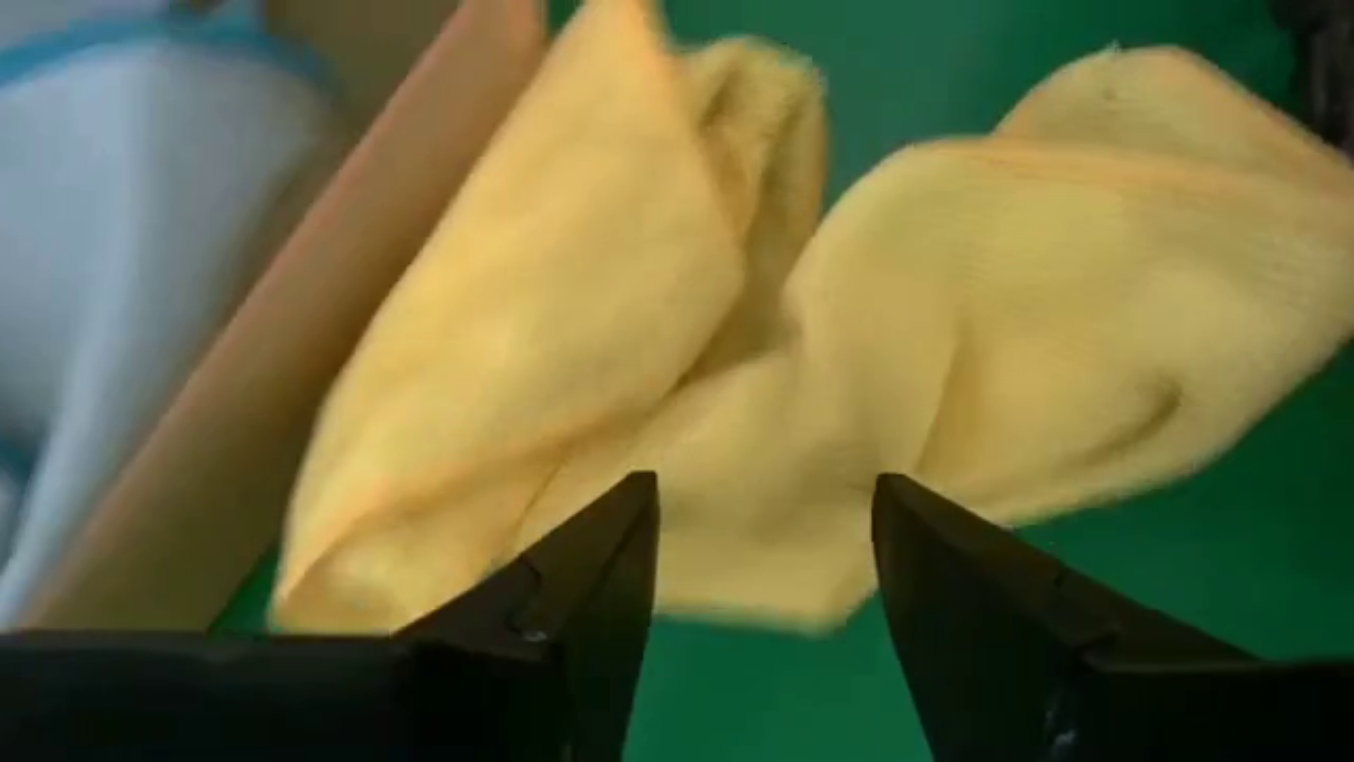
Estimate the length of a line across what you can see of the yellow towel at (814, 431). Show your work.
Actual size ≈ 12.1 cm
Edges: (814, 73), (814, 627)
Size in pixels = 627 - 73 = 554 px
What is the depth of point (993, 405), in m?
0.12
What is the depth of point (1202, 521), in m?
0.15
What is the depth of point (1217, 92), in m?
0.11
